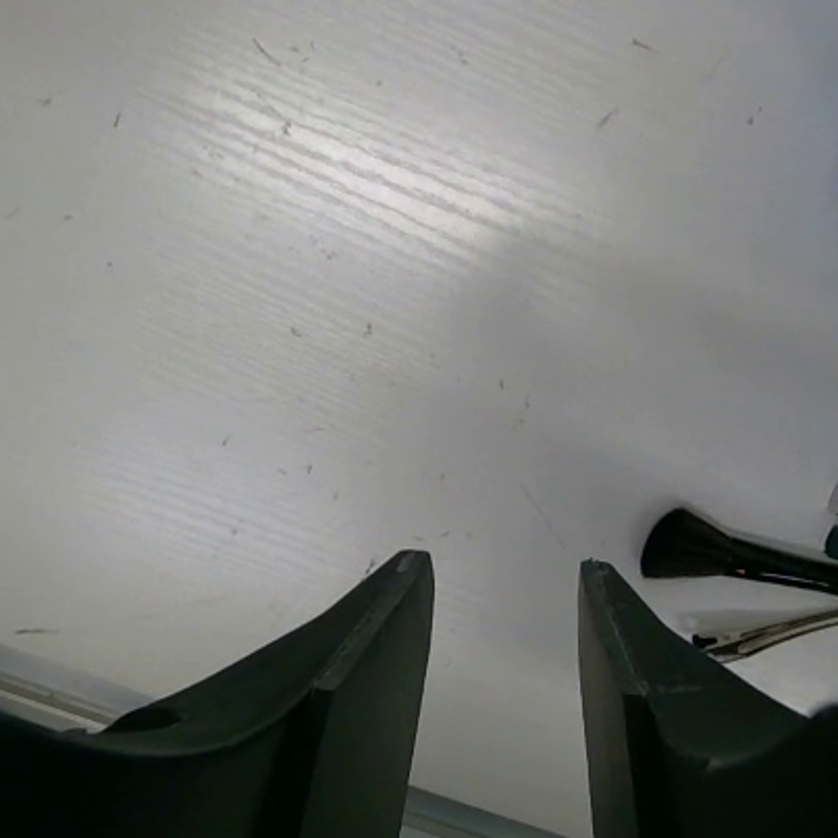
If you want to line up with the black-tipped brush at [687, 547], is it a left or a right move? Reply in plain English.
Right, that's it.

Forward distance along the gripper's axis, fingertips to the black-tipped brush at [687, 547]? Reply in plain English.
9.7 cm or so.

